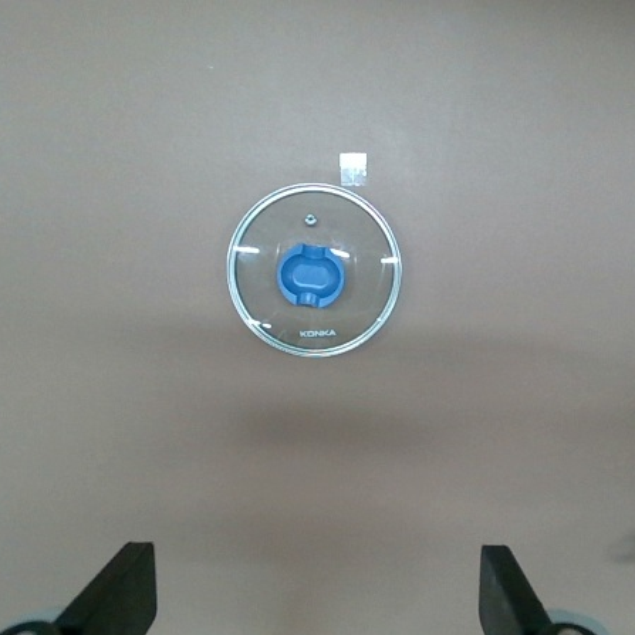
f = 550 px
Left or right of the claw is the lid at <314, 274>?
left
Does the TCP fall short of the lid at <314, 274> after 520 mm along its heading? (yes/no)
no
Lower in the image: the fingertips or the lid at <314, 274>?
the fingertips
